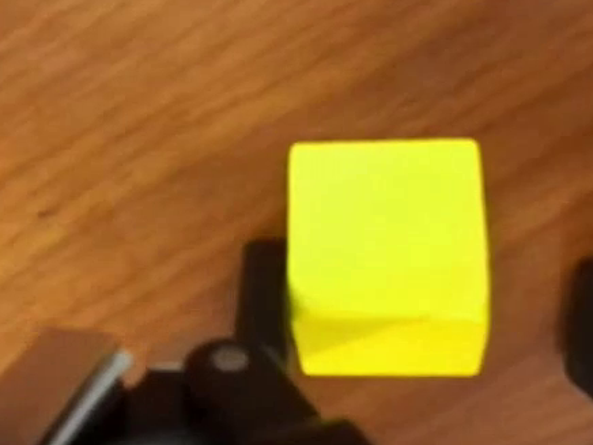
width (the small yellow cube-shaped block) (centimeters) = 3
